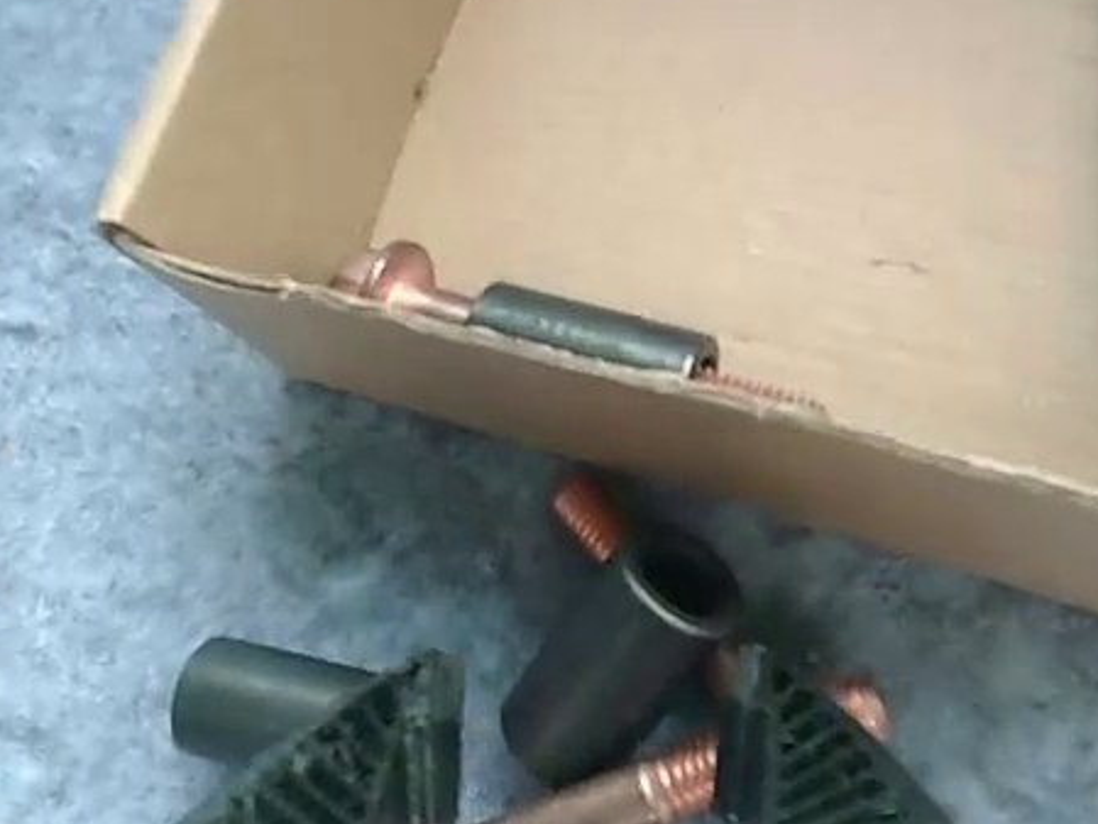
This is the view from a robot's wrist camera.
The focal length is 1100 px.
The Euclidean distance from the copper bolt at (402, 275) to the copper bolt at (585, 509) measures 45mm.
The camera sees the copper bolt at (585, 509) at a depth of 158mm.
